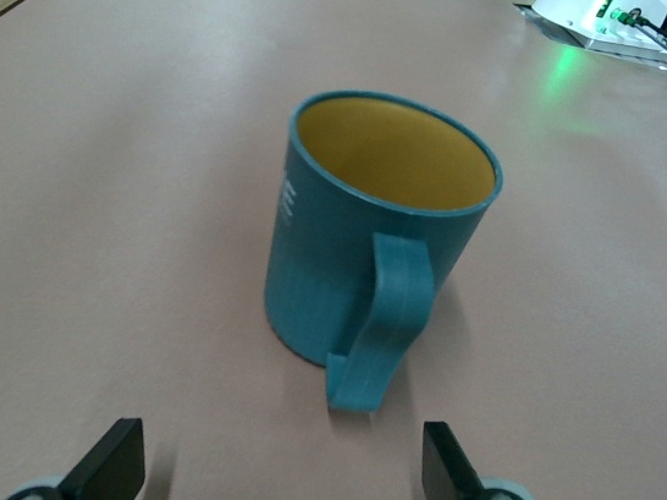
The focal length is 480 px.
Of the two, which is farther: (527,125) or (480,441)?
(527,125)

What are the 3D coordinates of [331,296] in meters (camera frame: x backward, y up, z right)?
(-0.175, -0.017, -0.001)

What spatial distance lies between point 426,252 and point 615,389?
6.06 inches

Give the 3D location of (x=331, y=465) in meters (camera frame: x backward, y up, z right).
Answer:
(-0.175, -0.080, -0.001)

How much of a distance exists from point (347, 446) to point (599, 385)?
136mm

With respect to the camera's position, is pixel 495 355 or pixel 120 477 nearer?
pixel 120 477

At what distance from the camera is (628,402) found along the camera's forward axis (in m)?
0.232

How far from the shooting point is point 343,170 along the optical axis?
216 mm

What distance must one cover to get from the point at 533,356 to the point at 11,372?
0.756ft

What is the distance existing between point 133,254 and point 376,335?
13.9 cm

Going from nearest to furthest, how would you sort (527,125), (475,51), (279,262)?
1. (279,262)
2. (527,125)
3. (475,51)

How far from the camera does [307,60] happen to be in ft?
1.486

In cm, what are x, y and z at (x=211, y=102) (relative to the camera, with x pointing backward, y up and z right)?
(-35.4, 11.2, -9.2)

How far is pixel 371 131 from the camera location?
0.679 feet

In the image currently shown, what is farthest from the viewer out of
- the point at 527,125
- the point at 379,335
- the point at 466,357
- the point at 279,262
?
the point at 527,125

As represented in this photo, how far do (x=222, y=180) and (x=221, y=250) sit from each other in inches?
2.40

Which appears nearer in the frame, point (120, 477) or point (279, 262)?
point (120, 477)

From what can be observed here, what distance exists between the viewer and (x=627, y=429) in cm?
22.0

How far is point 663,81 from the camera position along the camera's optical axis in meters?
0.688

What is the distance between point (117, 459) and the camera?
0.128 m

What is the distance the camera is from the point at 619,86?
625 mm

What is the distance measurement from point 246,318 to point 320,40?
0.382 meters

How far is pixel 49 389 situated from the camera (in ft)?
0.558
